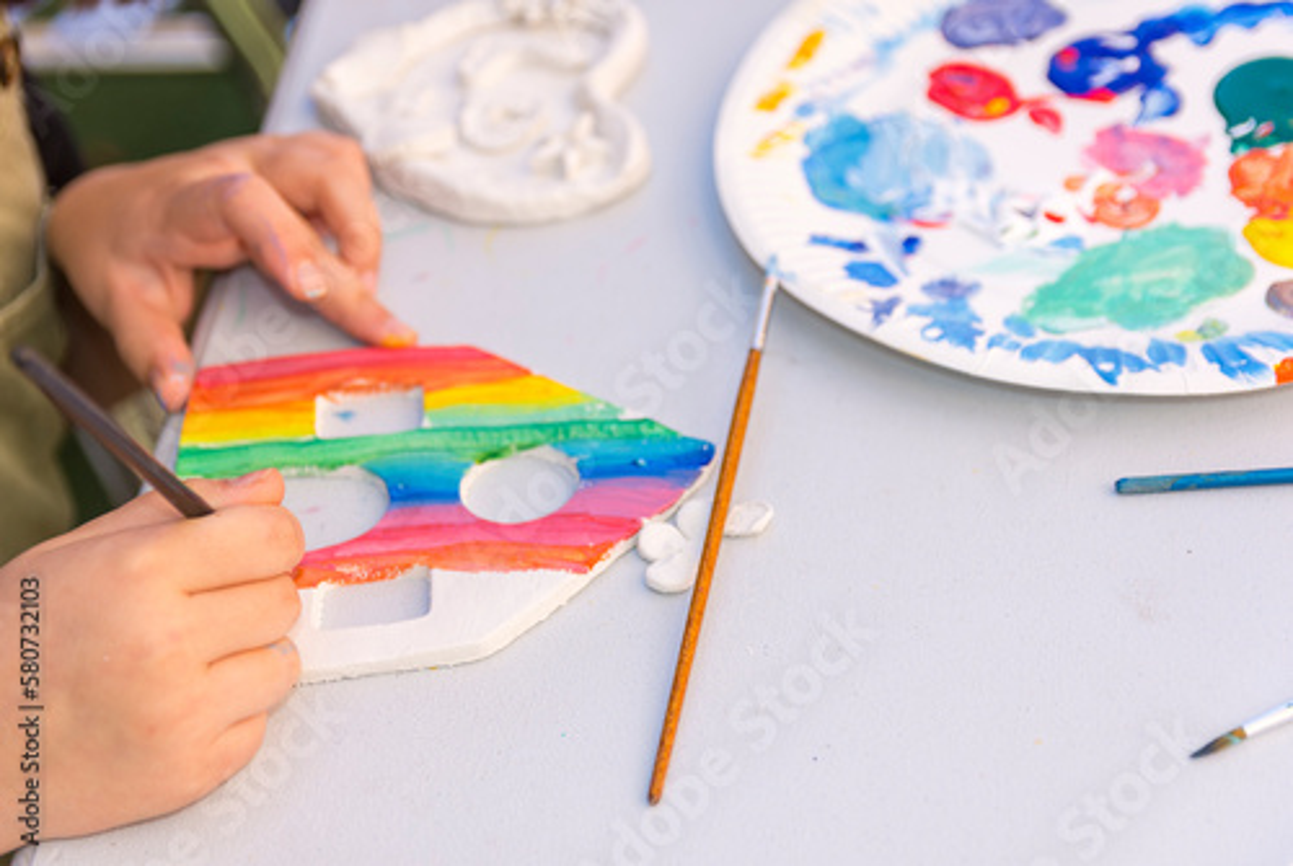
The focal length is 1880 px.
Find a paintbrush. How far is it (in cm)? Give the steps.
Location: (715, 536)
Edges: (652, 805), (771, 272)
Apparent size = √((771 - 652)² + (805 - 272)²) = 546 px
Real size ≈ 15.8 cm
Distance from the camera = focal length × real size / apparent size = 1880 × 15.8 / 546 = 54.4 cm
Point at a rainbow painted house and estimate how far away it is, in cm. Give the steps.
Location: (430, 492)
Edges: (177, 461), (673, 507)
Apparent size = √((673 - 177)² + (507 - 461)²) = 498 px
Real size ≈ 14.4 cm
Distance from the camera = focal length × real size / apparent size = 1880 × 14.4 / 498 = 54.4 cm
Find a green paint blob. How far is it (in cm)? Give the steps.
Location: (1141, 280)
Edges: (1020, 311), (1242, 257)
Apparent size = √((1242 - 1020)² + (311 - 257)²) = 228 px
Real size ≈ 6.8 cm
Distance from the camera = focal length × real size / apparent size = 1880 × 6.8 / 228 = 56.1 cm
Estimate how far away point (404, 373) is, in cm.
58.0
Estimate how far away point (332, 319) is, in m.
0.600
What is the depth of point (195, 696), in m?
0.493
